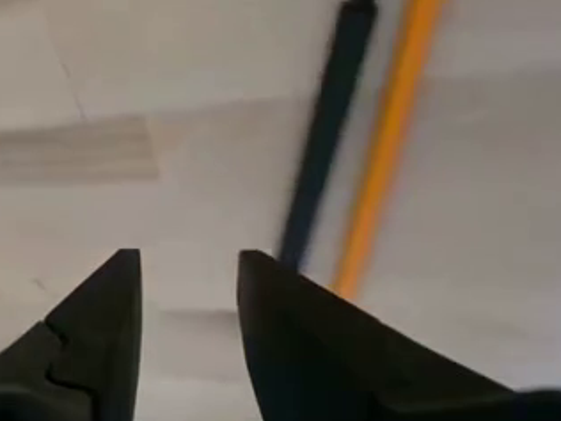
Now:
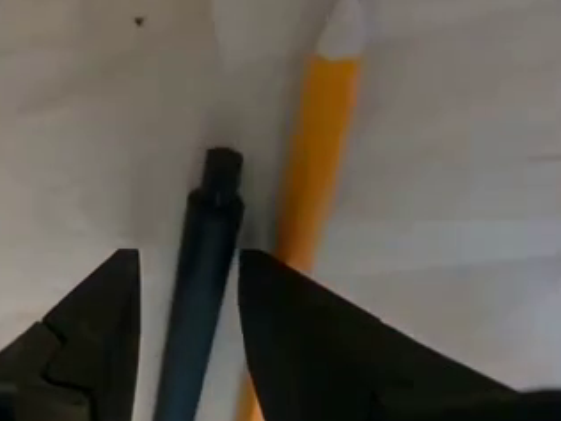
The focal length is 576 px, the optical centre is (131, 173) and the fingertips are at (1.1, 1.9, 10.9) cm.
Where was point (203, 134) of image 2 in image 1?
out of view
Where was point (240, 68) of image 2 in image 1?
out of view
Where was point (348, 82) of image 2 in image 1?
out of view
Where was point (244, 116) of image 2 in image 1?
out of view
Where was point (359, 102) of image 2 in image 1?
out of view
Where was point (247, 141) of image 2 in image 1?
out of view
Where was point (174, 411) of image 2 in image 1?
[306, 192]
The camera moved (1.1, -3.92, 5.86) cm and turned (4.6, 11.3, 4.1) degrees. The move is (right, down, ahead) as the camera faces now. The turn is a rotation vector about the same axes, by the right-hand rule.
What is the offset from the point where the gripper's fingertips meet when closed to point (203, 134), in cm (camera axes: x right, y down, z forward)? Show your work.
Match in image 1: out of view, so can't triangulate
Estimated depth ~ 10.1 cm
Right of the camera = (x - centre x) * depth / focal length = (203 - 131) * 10.1 / 576 = 1.3 cm
Down from the camera = (y - centre y) * depth / focal length = (134 - 173) * 10.1 / 576 = -0.7 cm
From the fingertips = (right, down, depth) - fingertips = (1.3, -0.7, 10.1) - (1.1, 1.9, 10.9) = (0.2, -2.6, -0.8) cm
Between the fingers? no
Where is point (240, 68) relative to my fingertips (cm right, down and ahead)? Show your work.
Match in image 1: out of view, so can't triangulate
Estimated depth ~ 9.3 cm
Right of the camera = (x - centre x) * depth / focal length = (240 - 131) * 9.3 / 576 = 1.8 cm
Down from the camera = (y - centre y) * depth / focal length = (68 - 173) * 9.3 / 576 = -1.7 cm
From the fingertips = (right, down, depth) - fingertips = (1.8, -1.7, 9.3) - (1.1, 1.9, 10.9) = (0.7, -3.6, -1.6) cm
Between the fingers? no
